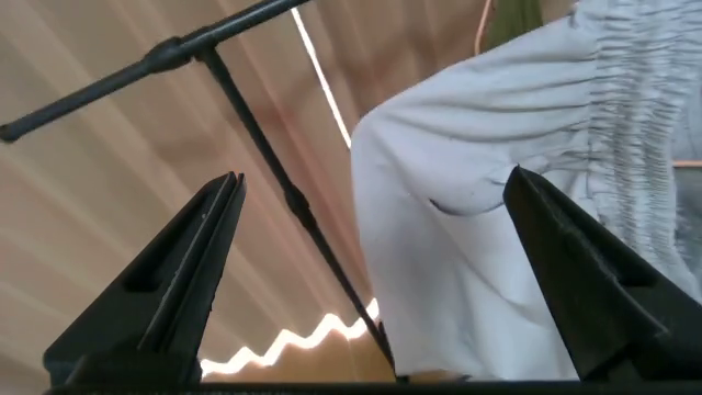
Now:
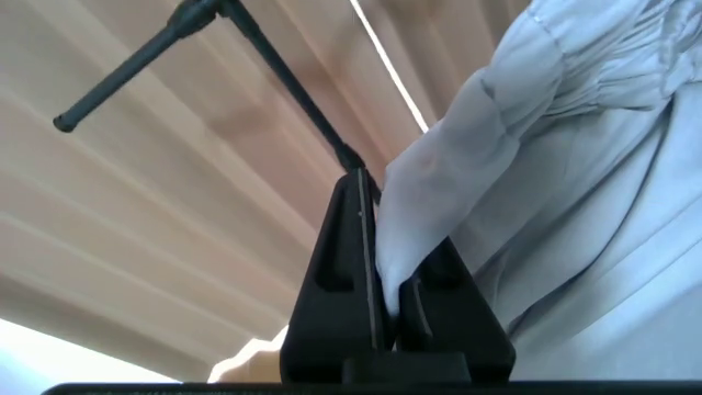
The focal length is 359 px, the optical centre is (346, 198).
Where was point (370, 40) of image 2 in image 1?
[323, 91]
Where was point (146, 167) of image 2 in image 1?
[76, 183]
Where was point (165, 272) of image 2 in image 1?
[75, 297]
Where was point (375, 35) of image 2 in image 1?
[328, 88]
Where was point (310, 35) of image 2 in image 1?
[269, 79]
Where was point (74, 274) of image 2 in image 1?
out of view
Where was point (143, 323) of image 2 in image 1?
[34, 355]
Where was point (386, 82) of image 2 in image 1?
[333, 130]
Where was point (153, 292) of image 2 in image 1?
[55, 319]
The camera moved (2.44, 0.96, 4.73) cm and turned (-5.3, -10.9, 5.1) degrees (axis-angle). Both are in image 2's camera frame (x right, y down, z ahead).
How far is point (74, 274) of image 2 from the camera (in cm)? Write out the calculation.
Same point in image 1: out of view, so can't triangulate
Depth: about 106.5 cm
